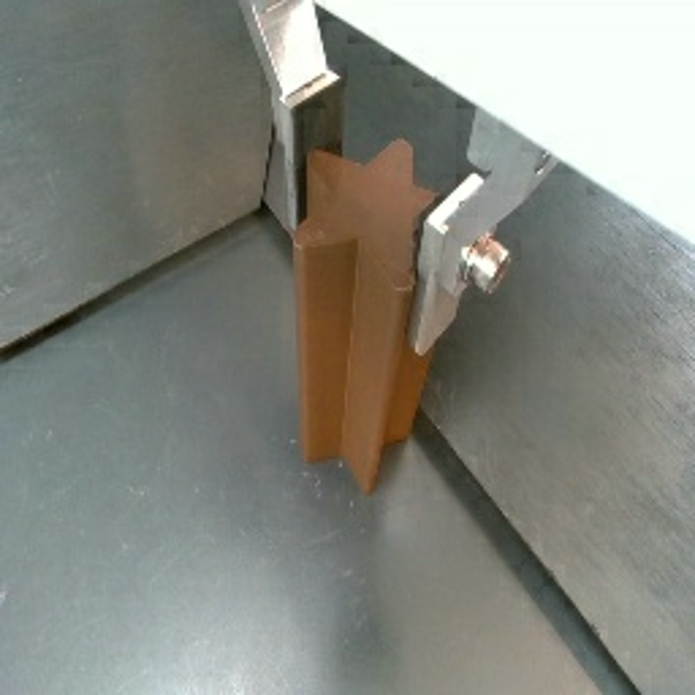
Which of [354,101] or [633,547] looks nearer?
[633,547]

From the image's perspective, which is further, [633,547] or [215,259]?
[215,259]

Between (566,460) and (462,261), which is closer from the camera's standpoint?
(462,261)

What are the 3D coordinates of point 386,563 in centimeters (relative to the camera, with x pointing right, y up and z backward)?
(2.0, -6.8, -18.0)

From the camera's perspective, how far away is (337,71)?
247 mm

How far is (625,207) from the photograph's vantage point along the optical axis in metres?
0.17

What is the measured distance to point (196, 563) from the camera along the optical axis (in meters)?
0.17

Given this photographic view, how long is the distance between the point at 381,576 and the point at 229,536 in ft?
0.21

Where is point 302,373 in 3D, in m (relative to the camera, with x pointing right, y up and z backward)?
(-0.014, -0.006, -0.161)

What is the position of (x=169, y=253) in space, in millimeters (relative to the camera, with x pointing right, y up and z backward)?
(-97, 42, -243)

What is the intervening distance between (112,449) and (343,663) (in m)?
0.12

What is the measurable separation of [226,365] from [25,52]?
5.78 inches

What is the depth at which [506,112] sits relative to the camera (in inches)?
2.90

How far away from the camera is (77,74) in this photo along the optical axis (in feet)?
0.70

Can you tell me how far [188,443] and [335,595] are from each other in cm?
8.5

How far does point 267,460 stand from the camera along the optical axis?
0.20 metres

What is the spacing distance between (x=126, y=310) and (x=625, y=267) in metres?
0.24

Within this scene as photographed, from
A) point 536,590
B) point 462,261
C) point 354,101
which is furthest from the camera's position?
point 354,101

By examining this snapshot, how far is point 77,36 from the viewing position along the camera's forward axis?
212 mm

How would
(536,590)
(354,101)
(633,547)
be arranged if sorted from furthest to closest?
1. (354,101)
2. (536,590)
3. (633,547)

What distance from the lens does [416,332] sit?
129 millimetres

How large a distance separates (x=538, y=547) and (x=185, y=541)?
0.15 meters

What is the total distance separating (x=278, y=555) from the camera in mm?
178
